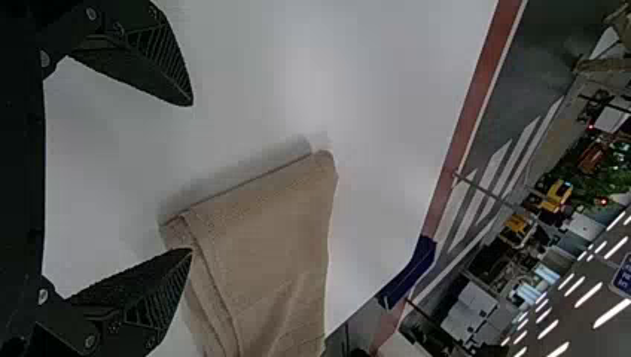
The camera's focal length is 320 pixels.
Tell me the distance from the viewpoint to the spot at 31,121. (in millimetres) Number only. 90
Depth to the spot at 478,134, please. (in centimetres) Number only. 330.4
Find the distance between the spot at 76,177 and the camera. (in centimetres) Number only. 20.4
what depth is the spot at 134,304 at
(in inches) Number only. 5.6
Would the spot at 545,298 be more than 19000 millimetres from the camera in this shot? no
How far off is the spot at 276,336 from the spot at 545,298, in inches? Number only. 385.7
